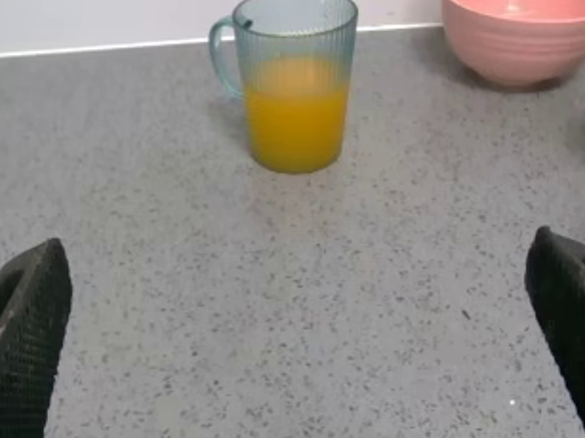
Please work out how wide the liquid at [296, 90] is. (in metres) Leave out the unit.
0.068

